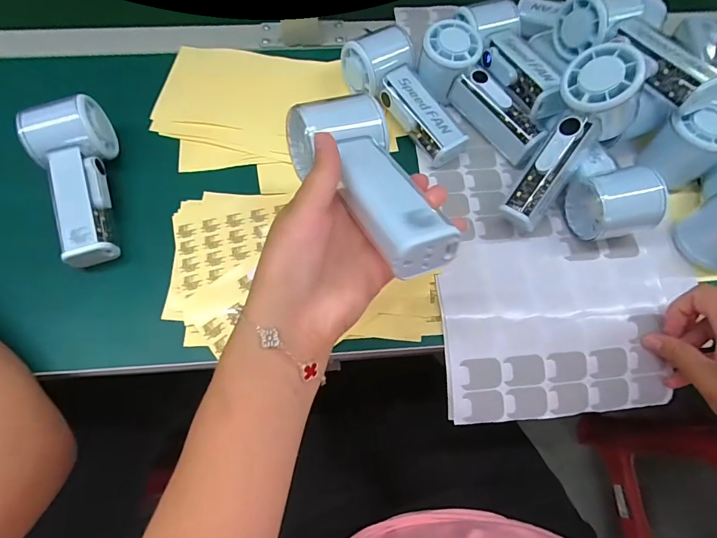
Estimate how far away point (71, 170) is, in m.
0.321
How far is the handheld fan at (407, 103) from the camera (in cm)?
39.5
